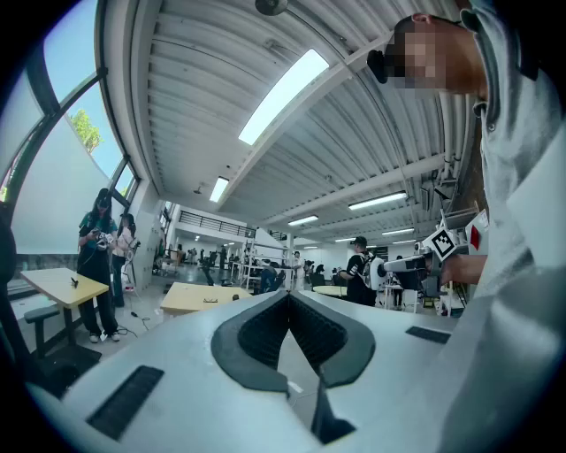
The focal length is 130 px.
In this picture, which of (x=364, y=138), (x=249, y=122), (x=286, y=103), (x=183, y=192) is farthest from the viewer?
(x=183, y=192)

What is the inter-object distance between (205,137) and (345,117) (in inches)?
75.45

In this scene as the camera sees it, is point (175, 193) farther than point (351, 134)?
Yes

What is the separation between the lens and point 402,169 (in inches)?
61.71

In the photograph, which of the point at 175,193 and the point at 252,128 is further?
the point at 175,193

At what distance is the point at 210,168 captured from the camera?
91.59 inches

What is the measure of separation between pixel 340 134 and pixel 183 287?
2.746 m

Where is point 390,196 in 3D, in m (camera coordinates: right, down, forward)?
(1.971, -0.572, 2.065)

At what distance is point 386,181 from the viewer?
1.953m

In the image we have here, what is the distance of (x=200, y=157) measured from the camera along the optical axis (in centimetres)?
202.3

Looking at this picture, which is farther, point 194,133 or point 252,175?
point 252,175

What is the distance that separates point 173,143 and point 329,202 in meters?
3.273

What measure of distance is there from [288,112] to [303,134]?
422mm

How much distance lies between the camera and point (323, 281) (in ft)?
11.658

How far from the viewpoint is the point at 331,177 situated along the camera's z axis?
2349 millimetres

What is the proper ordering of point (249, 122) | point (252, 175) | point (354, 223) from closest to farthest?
1. point (249, 122)
2. point (252, 175)
3. point (354, 223)

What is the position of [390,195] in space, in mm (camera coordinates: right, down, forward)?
(1968, -604, 2057)

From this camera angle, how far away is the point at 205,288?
1507 millimetres

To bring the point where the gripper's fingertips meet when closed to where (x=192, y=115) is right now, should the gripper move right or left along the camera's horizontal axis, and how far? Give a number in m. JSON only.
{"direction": "left", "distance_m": 1.189}

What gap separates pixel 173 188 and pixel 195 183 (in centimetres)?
92.4

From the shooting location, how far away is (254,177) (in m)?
2.600

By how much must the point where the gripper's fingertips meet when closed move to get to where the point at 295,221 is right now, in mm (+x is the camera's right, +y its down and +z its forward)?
(356, -238, 3924)

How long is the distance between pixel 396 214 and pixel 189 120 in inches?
201.26

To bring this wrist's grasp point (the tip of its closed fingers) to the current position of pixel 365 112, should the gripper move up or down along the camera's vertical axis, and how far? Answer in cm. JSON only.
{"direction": "up", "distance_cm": 134.8}

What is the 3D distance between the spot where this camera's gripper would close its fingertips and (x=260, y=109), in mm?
1447

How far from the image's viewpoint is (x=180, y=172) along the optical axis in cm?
243.0

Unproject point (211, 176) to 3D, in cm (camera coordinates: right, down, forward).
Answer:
(-155.7, -111.0, 259.3)
